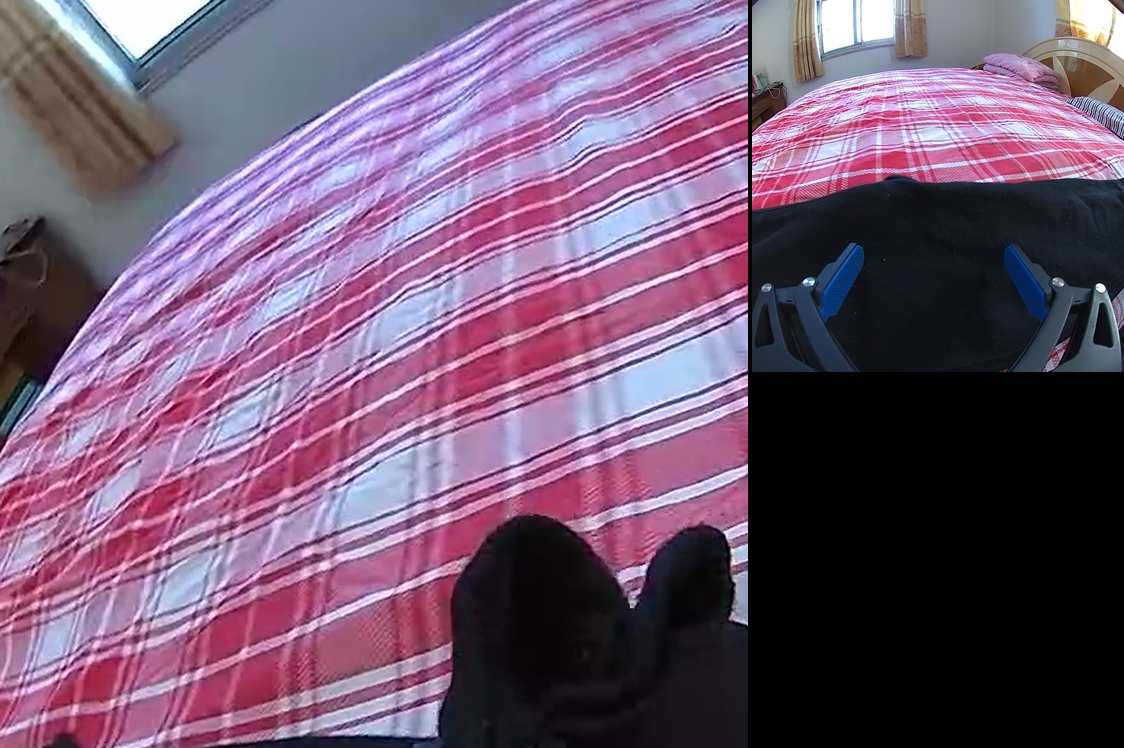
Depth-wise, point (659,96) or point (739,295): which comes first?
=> point (739,295)
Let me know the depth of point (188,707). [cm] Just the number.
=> 40.5
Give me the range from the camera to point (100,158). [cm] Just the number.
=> 253.2
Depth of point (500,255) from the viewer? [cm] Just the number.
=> 56.3
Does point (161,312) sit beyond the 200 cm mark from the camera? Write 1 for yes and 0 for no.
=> 0
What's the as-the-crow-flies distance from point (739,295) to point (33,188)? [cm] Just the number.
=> 281.0
